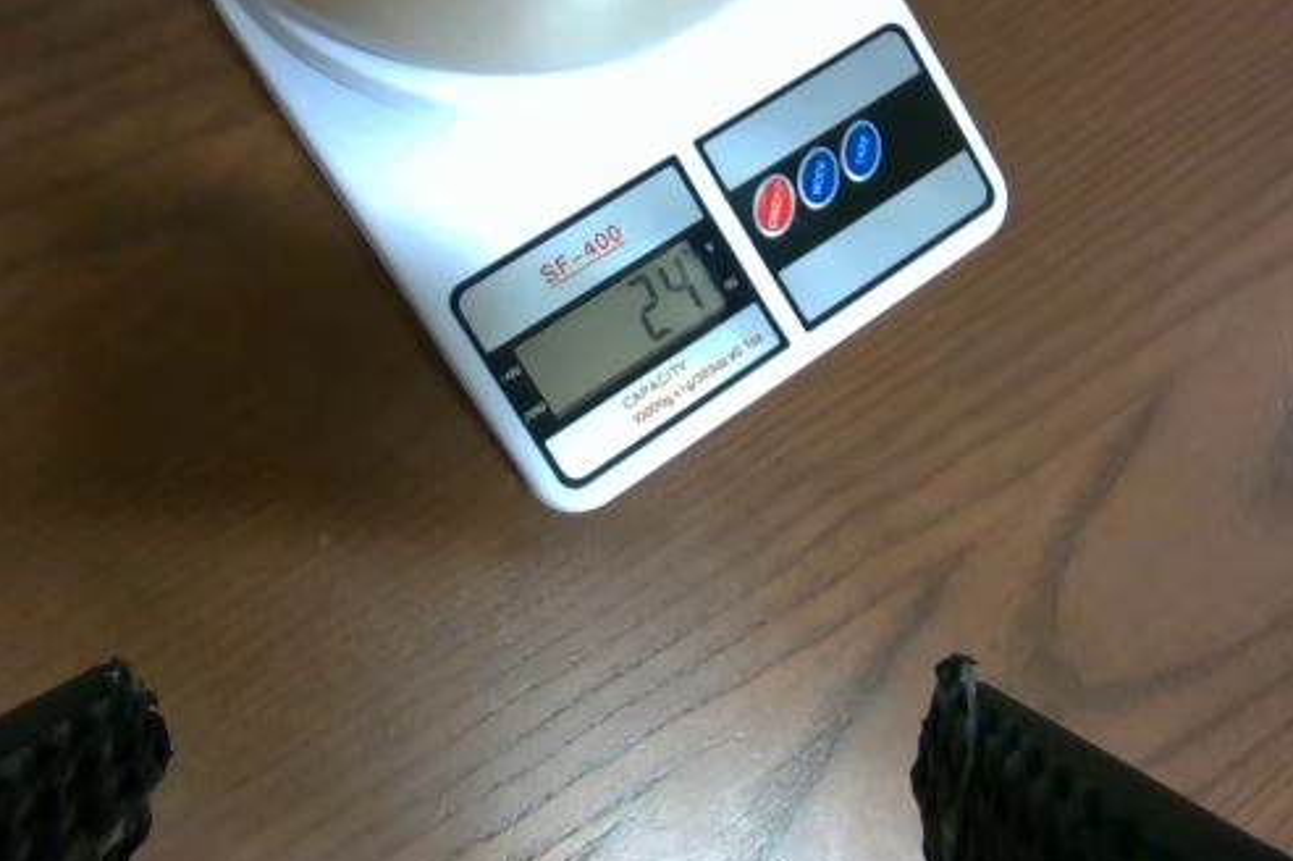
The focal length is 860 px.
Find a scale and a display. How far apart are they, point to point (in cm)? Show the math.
Scale: pixel (649, 219), depth ≈ 20.7 cm
Display: pixel (620, 329), depth ≈ 20.5 cm
Gap across the image ≈ 2.8 cm
Depth gap = 20.7 - 20.5 = 0.2 cm
Straight-line distance = √(gap across the image² + depth gap²) = √(2.8² + 0.2²) = 2.8 cm
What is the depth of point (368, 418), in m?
0.211
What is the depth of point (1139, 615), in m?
0.236
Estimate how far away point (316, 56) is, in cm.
18.7
